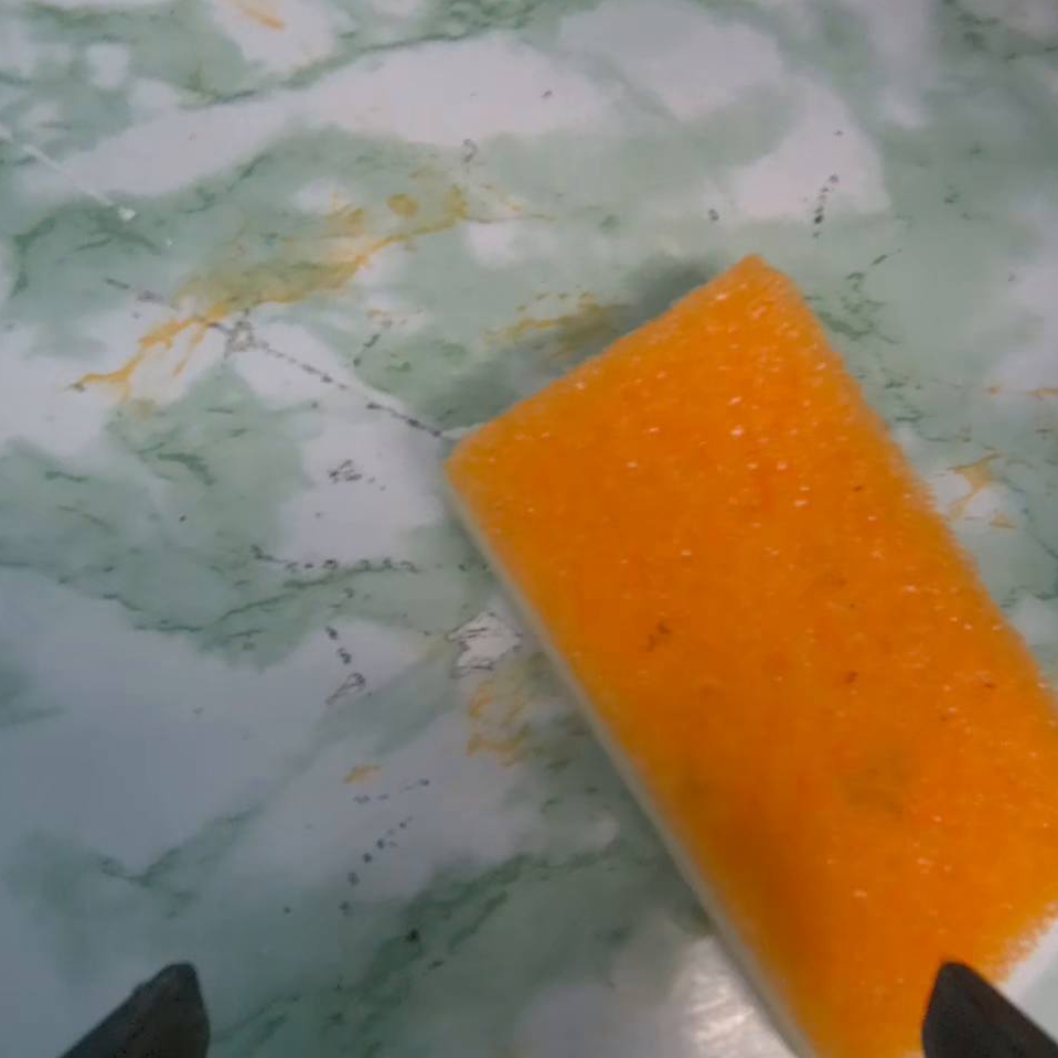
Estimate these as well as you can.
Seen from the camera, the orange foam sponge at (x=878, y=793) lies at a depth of 11.9 centimetres.
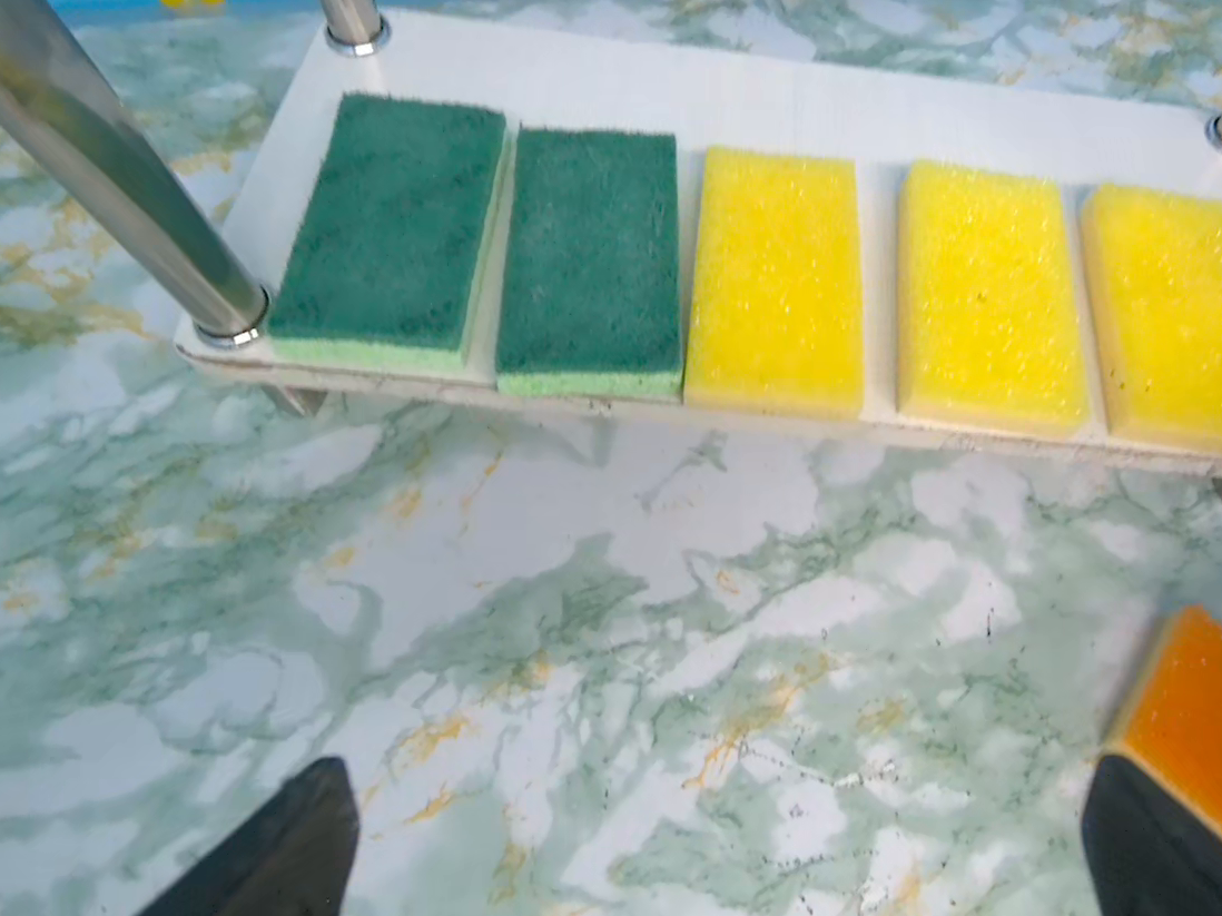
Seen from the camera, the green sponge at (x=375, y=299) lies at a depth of 28.1 centimetres.
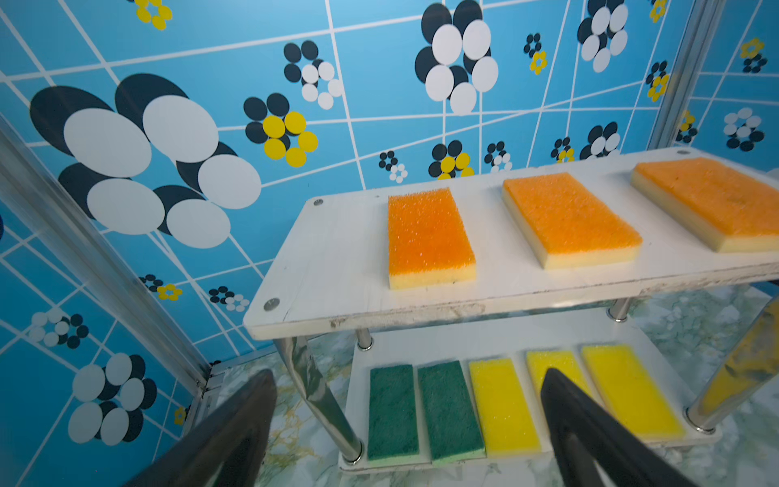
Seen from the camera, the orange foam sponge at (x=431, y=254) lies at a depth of 21.8 centimetres.
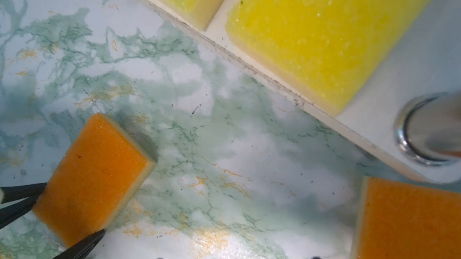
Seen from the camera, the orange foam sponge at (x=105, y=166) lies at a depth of 18.6 centimetres.
